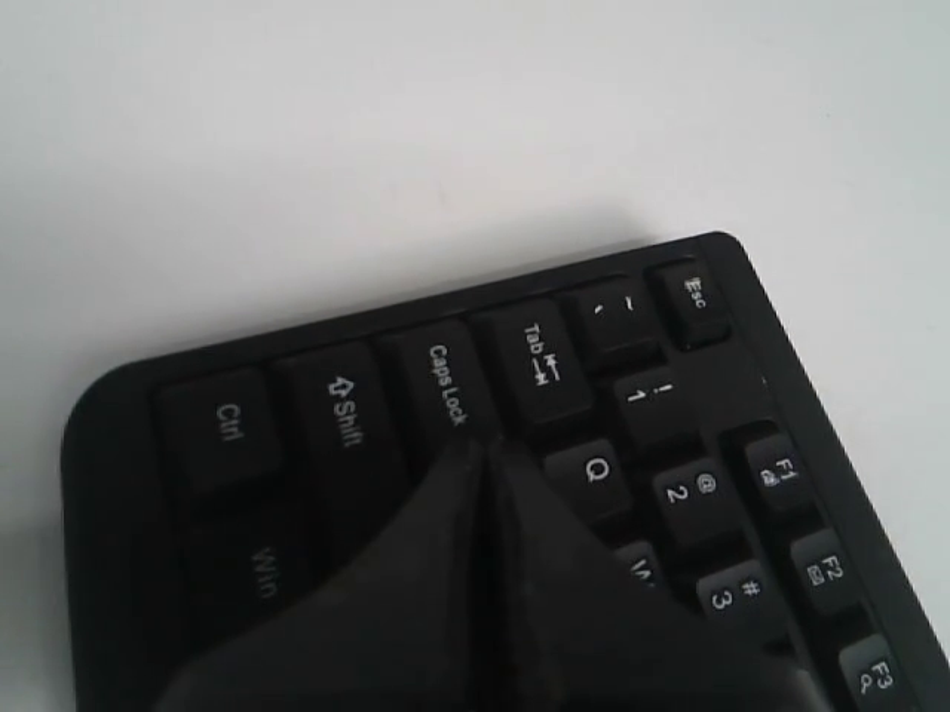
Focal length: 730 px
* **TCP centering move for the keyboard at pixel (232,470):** 41 millimeters to the left, 9 millimeters up
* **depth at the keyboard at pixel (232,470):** 120 millimeters
